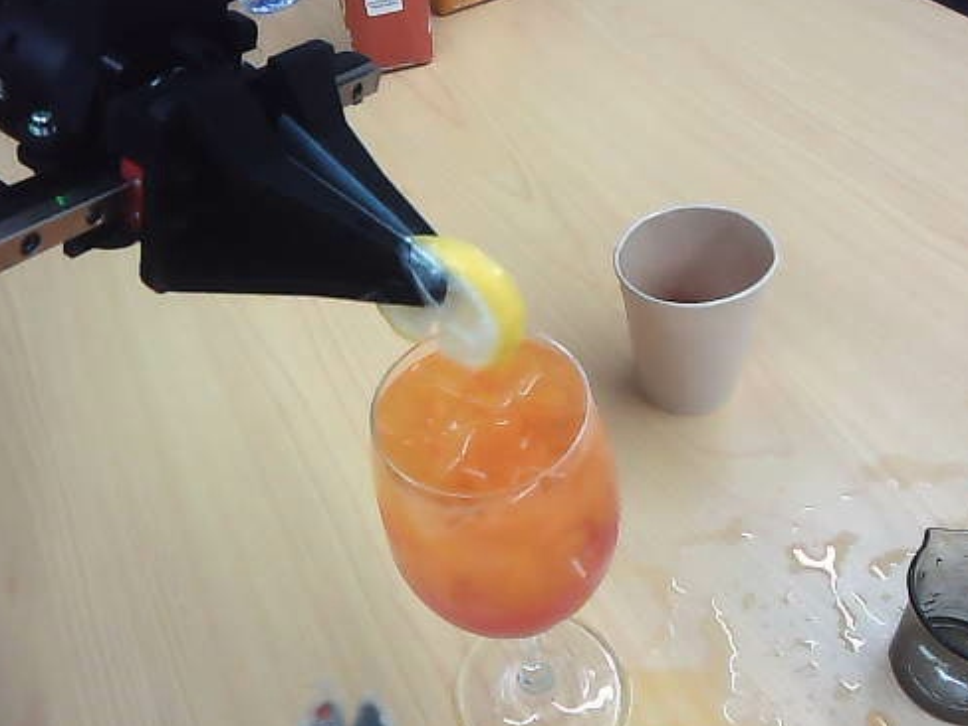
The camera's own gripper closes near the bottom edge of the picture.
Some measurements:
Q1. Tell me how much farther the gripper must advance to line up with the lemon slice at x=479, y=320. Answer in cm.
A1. ~15.6 centimetres

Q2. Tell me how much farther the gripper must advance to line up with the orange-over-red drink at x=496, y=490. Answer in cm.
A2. ~12.6 centimetres

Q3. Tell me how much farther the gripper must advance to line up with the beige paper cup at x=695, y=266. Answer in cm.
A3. ~37.8 centimetres

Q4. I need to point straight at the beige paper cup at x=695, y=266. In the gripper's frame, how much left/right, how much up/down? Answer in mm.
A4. Right by 139 millimetres, down by 123 millimetres

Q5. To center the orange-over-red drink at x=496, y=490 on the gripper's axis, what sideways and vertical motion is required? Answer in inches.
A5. Right by 0.9 inches, down by 2.8 inches

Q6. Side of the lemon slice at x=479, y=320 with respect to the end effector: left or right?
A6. Right

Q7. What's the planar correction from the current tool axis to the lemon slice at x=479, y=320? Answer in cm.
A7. Right by 1.8 centimetres, down by 3.7 centimetres

